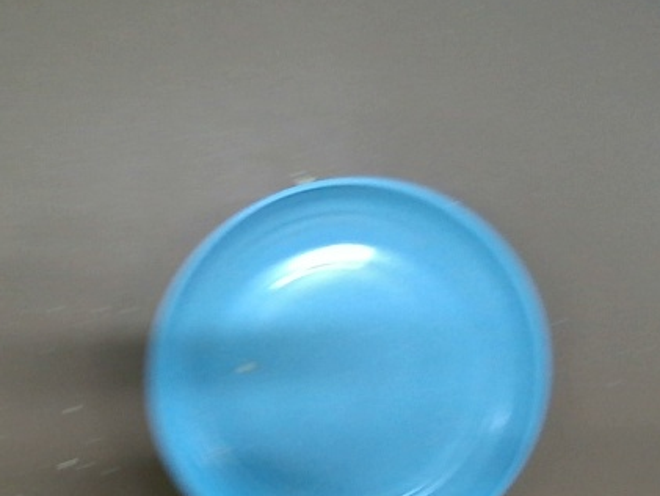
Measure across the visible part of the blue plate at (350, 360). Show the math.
Actual size ≈ 20.2 cm
Opposite edges: (148, 373), (549, 373)
Size in pixels = 549 − 148 = 401 px
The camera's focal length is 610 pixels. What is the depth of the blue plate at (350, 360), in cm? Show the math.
Distance = focal length × actual size / size in pixels = 610 × 20.2 / 401 = 30.7 cm
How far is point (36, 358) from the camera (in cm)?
32.1
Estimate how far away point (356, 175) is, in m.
0.317
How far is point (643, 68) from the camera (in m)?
0.318
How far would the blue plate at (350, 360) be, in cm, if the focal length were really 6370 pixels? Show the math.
Distance = focal length × actual size / size in pixels = 6370 × 20.2 / 401 = 320.9 cm
